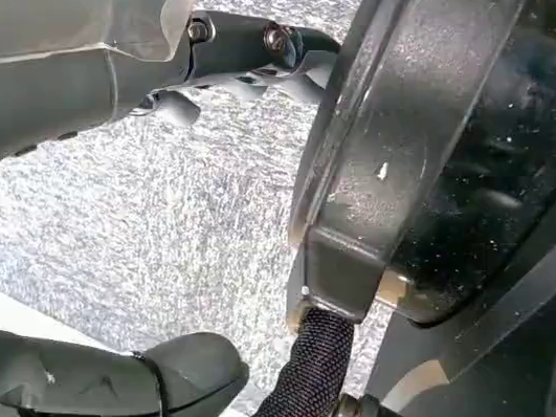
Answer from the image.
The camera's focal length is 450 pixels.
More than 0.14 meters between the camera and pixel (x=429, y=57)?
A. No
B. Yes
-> A.
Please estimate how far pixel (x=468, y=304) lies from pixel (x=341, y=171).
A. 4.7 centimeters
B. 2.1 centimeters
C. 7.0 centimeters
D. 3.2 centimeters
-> A.
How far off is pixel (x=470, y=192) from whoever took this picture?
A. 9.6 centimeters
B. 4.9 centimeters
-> A.
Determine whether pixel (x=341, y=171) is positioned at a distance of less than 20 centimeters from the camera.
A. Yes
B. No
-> A.
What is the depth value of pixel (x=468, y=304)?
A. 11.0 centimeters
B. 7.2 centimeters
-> A.
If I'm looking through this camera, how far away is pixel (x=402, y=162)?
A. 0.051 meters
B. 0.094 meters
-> B.
